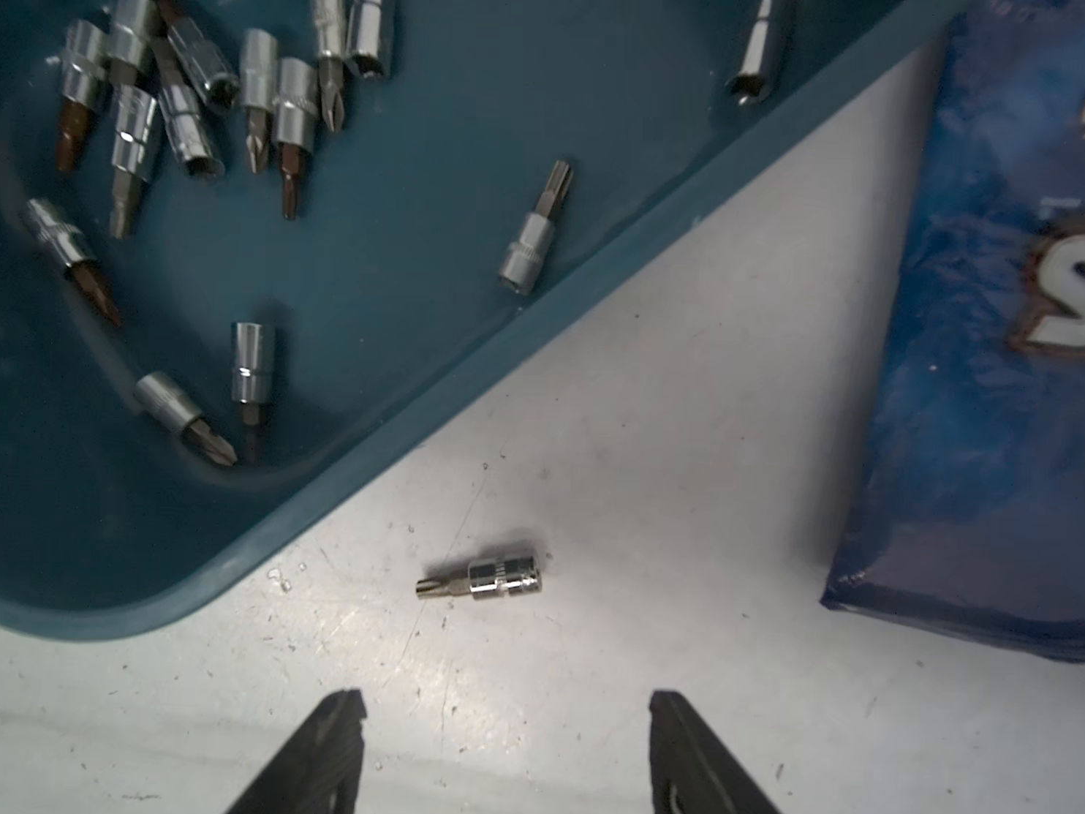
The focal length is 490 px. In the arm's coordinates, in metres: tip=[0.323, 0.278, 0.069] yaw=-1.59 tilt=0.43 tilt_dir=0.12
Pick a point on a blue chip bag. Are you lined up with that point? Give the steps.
Blue chip bag: pixel (1051, 364)
Where the gripper would land: (521, 611)
Offset right in the image ≈ 0.125 m
Offset up in the image ≈ 0.066 m
Image right, in the arm's axes = (cos(yaw), sin(yaw)) = (cos(-1.59), sin(-1.59)) = (-0.019, -1.000)
Image up, in the arm's axes = (-sin(yaw), cos(yaw)) = (1.000, -0.019)
Move = offset right × image right + offset up × image up = 0.125 × (-0.019, -1.000) + 0.066 × (1.000, -0.019) = (0.064, -0.126) m
Target = tip + move = (0.323, 0.278) + (0.064, -0.126) = (0.387, 0.152) m
Length of the move = √(0.064² + (-0.126)²) = 0.141 m
Lined up (within 0.02 m)? 0.141 ≥ 0.02, so no
